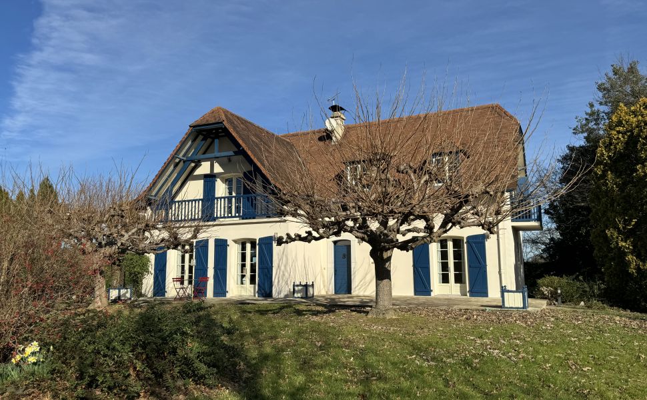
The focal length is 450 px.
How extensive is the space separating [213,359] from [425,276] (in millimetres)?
10816

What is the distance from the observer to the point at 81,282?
648 cm

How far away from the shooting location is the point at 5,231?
19.0 ft

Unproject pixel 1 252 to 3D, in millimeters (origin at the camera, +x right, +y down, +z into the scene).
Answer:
(-3937, 639, 5543)

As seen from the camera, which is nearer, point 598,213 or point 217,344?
point 217,344

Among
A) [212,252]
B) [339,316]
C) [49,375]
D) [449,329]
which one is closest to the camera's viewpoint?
[49,375]

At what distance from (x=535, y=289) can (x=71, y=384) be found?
44.4 ft

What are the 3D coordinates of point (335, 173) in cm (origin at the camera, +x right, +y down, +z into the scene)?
(23, -52, 879)

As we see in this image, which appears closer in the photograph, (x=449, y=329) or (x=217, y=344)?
(x=217, y=344)

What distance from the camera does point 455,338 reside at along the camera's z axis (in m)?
7.16

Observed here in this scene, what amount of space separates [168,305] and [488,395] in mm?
9043

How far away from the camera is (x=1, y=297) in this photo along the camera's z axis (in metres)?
5.28

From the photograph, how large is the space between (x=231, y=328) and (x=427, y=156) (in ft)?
14.4

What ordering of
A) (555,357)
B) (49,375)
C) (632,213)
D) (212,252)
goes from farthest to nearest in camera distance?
(212,252) > (632,213) > (555,357) > (49,375)

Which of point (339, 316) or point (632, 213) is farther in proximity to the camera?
point (632, 213)

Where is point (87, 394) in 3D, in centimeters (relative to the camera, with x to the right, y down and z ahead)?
(-238, 197, 459)

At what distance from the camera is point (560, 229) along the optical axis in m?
17.7

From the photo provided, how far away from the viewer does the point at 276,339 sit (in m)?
7.28

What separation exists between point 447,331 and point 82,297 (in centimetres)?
582

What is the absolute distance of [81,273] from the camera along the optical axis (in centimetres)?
666

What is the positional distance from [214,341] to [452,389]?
2754 mm

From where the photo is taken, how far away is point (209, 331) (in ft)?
18.0

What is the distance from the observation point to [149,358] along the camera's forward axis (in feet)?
16.4
